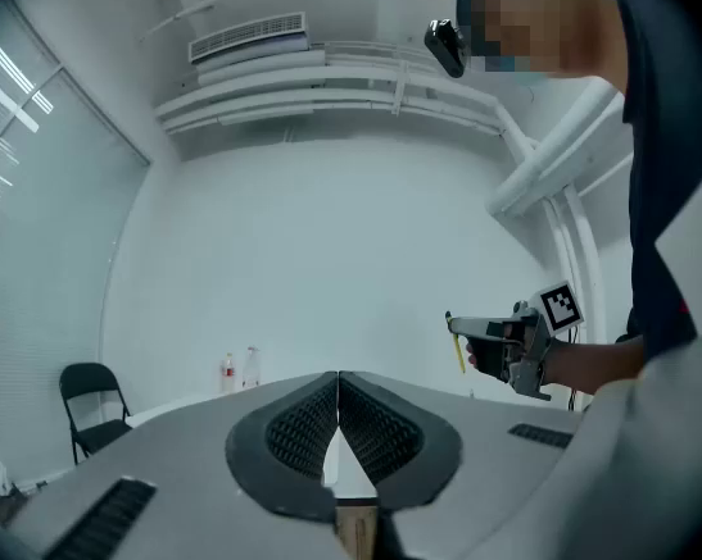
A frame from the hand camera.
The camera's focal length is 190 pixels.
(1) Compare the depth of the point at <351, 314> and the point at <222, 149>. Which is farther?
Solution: point at <222, 149>
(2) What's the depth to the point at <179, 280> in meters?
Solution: 1.10
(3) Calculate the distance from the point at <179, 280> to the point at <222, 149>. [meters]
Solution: 1.38
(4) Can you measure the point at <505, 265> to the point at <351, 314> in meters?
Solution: 1.20
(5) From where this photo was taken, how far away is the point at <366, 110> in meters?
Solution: 1.68
